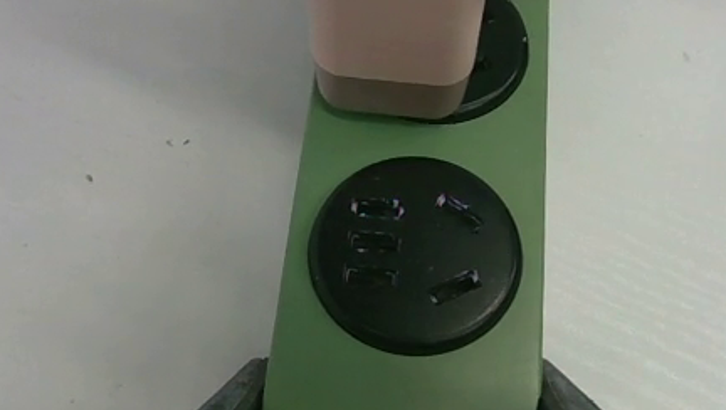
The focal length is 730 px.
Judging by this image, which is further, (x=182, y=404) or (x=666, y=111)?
(x=666, y=111)

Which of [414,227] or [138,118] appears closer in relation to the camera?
[414,227]

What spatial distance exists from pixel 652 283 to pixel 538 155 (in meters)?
0.053

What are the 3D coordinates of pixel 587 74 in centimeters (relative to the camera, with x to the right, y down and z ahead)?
(6.2, -3.5, 20.0)

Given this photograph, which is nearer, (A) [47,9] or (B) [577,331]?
(B) [577,331]

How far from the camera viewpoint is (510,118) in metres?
0.141

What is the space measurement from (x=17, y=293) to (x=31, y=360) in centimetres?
1.7

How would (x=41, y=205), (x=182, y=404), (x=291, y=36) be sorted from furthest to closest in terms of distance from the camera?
(x=291, y=36) > (x=41, y=205) > (x=182, y=404)

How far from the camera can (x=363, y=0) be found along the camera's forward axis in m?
0.109

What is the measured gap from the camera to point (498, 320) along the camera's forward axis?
11.9cm

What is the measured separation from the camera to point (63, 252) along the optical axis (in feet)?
0.553

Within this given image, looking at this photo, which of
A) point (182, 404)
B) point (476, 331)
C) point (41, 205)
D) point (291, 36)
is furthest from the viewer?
point (291, 36)

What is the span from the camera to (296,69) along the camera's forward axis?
19.9 centimetres

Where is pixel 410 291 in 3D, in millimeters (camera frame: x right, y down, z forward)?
(8, 15, 120)

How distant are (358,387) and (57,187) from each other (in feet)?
0.330

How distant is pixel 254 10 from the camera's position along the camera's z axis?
0.691 feet

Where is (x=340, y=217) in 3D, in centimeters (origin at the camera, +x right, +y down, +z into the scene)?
(-0.4, 0.2, 12.7)

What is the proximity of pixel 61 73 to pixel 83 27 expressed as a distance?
0.65 inches

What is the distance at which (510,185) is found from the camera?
0.133 metres

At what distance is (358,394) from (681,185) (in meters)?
0.111

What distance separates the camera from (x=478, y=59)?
14.4cm

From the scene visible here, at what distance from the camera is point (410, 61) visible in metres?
0.121

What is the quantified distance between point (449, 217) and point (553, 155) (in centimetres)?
6.9
